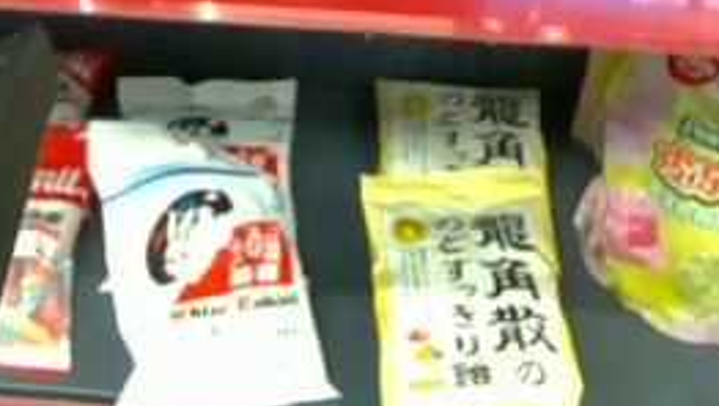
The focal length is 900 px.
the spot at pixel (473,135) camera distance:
698 mm
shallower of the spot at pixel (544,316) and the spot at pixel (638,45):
The spot at pixel (638,45)
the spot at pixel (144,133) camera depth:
612 mm
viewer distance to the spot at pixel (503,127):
704 mm
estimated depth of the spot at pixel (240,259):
586 mm
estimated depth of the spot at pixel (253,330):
575 mm
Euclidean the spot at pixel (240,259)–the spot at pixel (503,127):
241 mm
